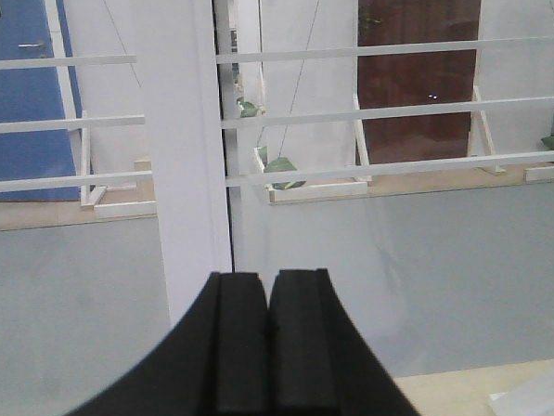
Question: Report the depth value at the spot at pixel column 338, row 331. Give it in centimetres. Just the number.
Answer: 9.2

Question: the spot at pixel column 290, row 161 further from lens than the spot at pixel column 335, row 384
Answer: Yep.

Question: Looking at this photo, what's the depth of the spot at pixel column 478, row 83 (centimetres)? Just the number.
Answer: 54.4

